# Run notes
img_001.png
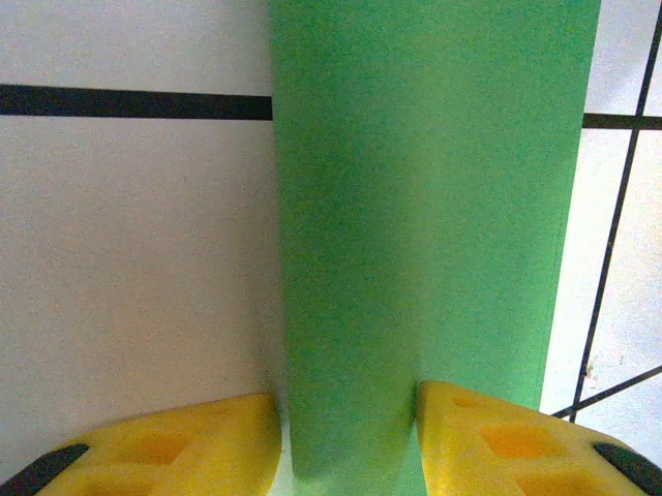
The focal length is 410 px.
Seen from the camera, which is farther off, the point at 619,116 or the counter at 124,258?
the point at 619,116
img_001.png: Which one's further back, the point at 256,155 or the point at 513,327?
the point at 513,327
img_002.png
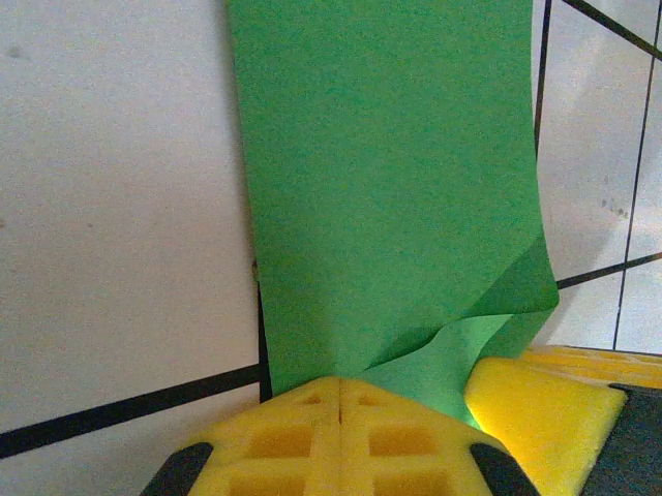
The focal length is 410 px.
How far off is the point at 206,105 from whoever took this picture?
6.9 cm
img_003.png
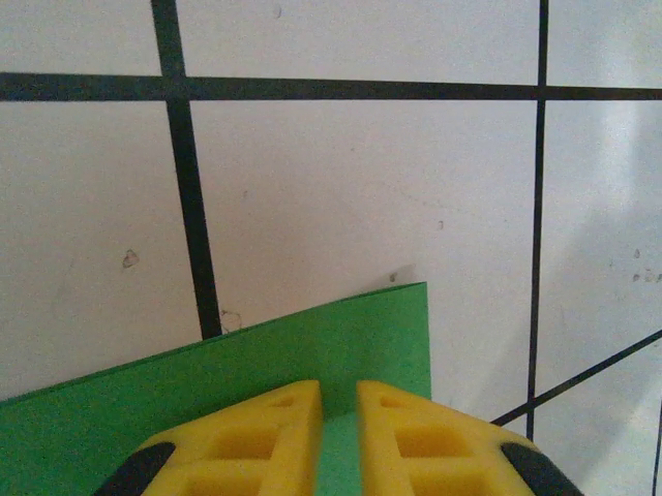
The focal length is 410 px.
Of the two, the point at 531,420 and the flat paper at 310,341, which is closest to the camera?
the flat paper at 310,341
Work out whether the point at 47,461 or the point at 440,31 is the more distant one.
the point at 440,31
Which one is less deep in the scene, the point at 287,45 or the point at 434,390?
the point at 287,45
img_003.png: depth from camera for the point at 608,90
13.2 cm
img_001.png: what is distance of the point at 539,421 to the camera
7.1 cm
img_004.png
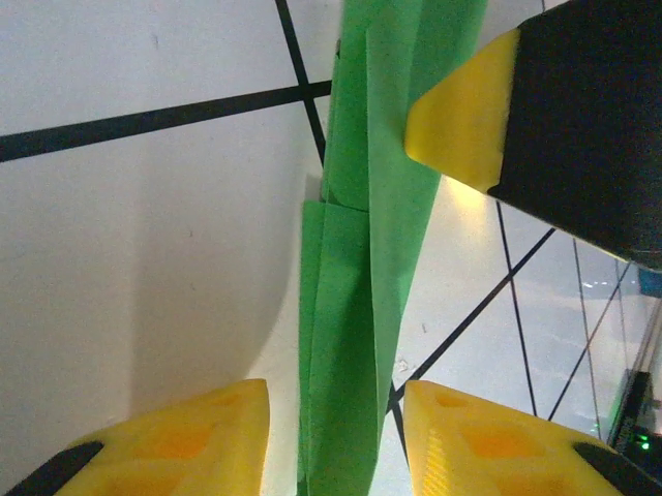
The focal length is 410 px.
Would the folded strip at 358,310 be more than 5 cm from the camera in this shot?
yes
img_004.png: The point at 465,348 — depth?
16.9 cm
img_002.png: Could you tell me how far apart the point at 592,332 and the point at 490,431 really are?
11.1 cm
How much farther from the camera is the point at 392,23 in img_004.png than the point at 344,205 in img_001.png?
5.2 cm
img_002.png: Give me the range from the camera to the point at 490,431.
11.0 cm
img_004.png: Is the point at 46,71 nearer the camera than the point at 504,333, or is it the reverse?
the point at 46,71
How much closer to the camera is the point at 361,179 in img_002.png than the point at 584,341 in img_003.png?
5.8 cm
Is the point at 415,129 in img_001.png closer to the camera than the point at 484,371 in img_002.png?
yes
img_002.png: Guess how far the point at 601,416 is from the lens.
8.7 cm
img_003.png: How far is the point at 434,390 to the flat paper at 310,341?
4.5 cm
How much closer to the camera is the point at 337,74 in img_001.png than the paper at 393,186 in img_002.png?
3.0 cm
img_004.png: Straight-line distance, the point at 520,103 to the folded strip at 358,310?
6.7 cm
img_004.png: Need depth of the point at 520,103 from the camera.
8.6 cm
